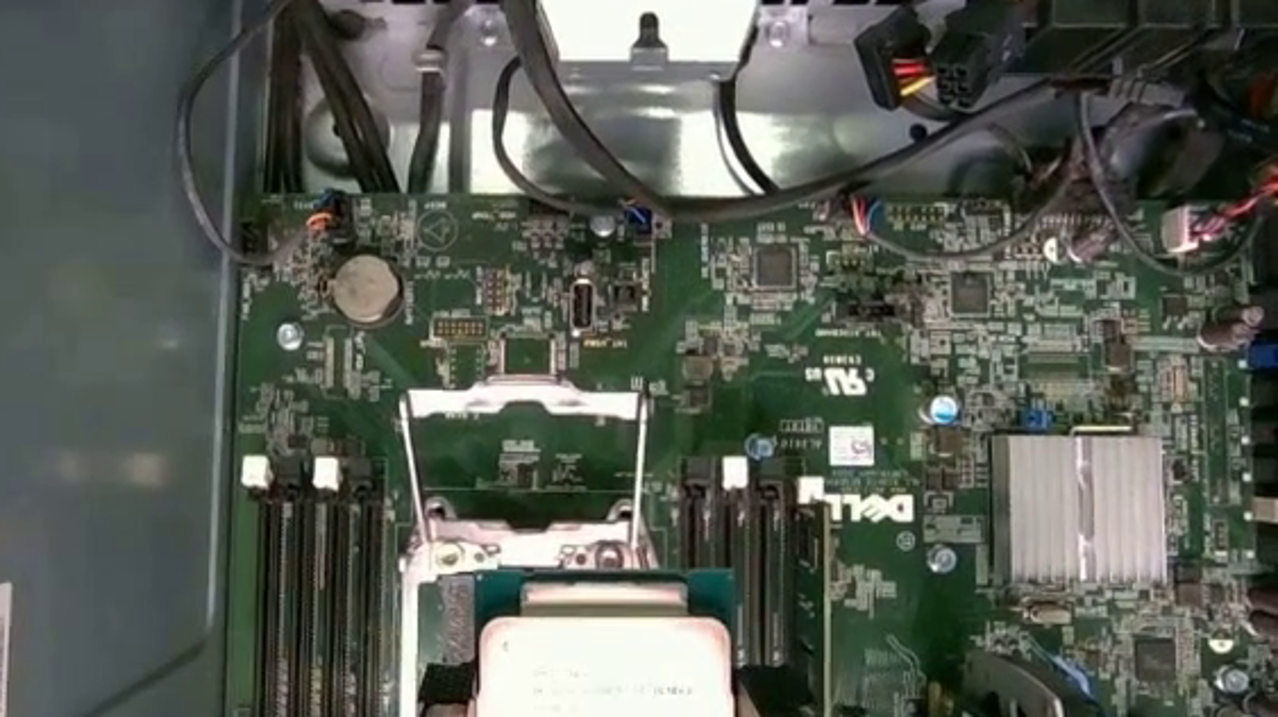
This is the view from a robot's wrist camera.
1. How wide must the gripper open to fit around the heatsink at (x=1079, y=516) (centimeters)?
5
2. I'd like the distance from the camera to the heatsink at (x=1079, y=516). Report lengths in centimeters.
25
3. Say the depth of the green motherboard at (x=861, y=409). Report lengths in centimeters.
27
